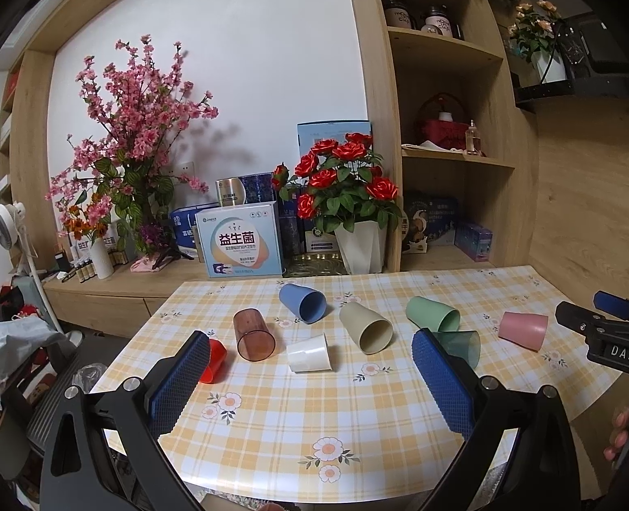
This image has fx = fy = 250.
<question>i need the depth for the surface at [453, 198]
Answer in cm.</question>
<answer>88.3</answer>
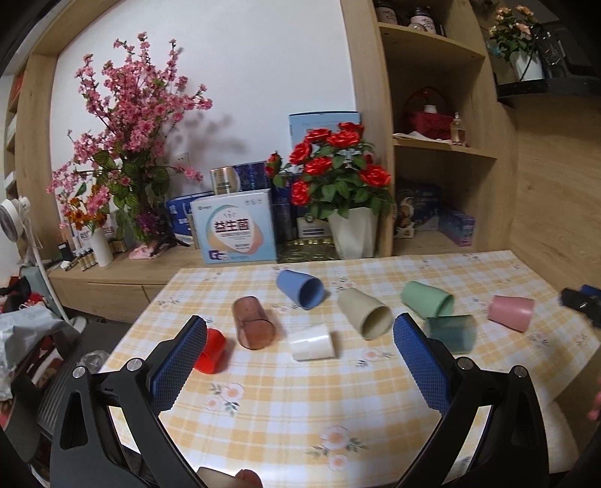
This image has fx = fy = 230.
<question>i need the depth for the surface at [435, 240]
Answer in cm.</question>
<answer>81.9</answer>
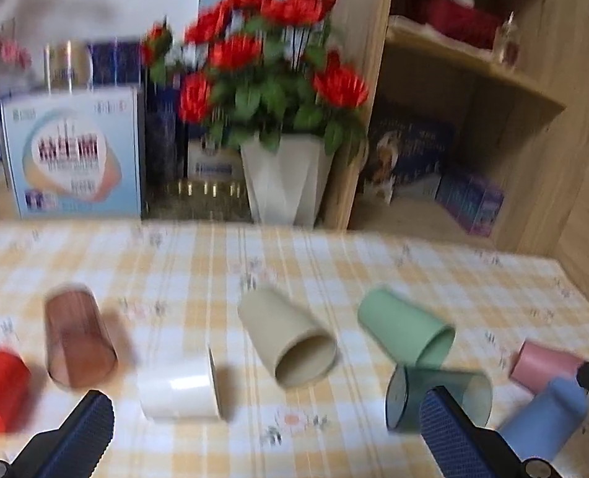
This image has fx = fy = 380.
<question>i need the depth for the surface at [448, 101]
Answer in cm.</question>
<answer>89.3</answer>
